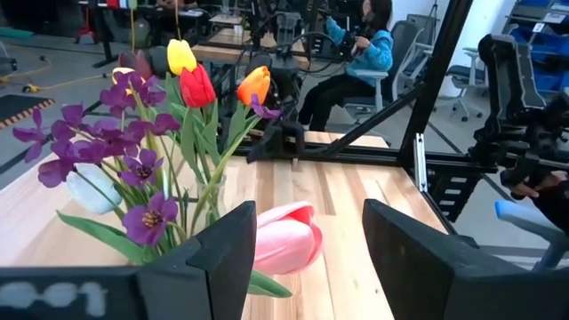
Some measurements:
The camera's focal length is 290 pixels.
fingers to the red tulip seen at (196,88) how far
Something like 25.5 centimeters.
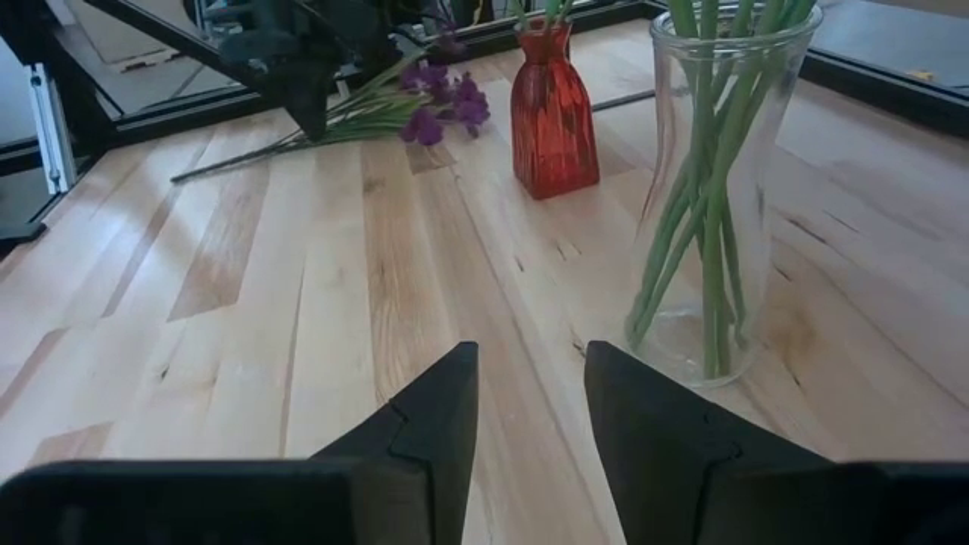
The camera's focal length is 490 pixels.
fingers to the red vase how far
Something like 25.6 centimeters.
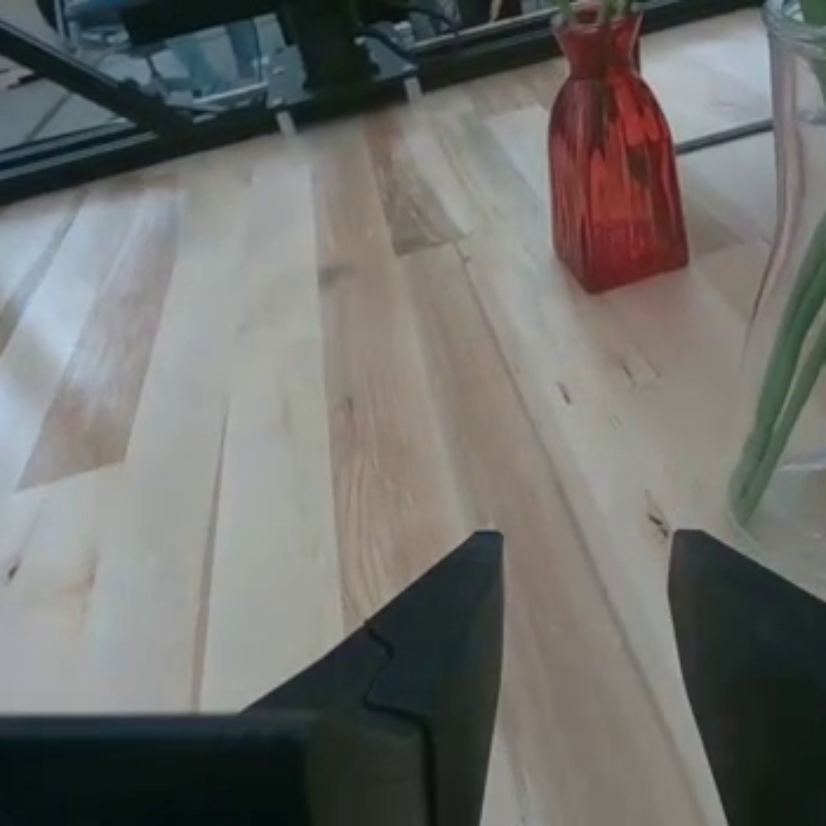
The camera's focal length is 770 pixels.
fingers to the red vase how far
Something like 25.8 centimeters.
